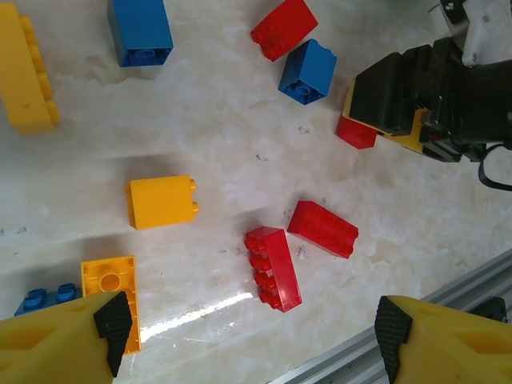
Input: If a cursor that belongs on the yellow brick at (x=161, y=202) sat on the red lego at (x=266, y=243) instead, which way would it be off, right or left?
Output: right
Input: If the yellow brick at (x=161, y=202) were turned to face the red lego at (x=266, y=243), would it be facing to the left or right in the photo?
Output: right
